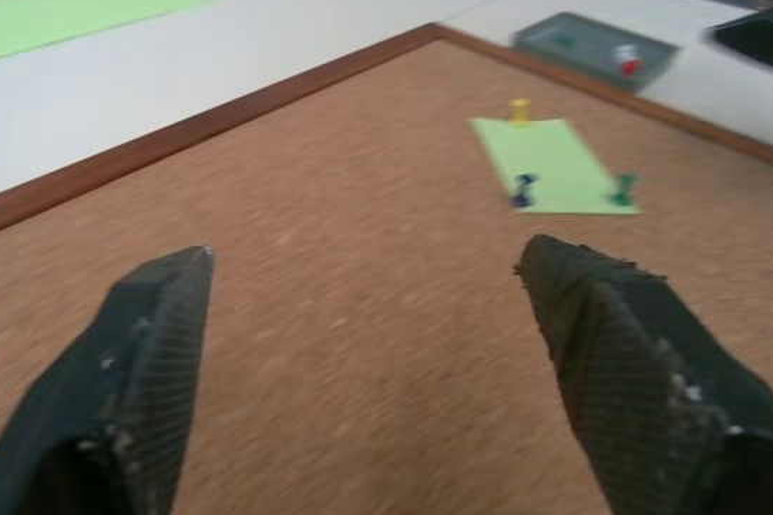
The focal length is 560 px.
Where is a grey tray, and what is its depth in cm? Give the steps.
Location: (571, 40)
Edges: (528, 27), (664, 72)
Apparent size = √((664 − 528)² + (72 − 27)²) = 143 px
Real size ≈ 9.9 cm
Depth = focal length × real size / apparent size = 560 × 9.9 / 143 = 38.8 cm
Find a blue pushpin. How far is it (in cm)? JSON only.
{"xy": [520, 201], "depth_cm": 23.1}
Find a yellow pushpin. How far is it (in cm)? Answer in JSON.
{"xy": [520, 118], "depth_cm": 29.1}
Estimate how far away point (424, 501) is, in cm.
13.1
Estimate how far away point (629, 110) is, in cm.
31.2
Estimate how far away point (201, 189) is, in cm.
22.1
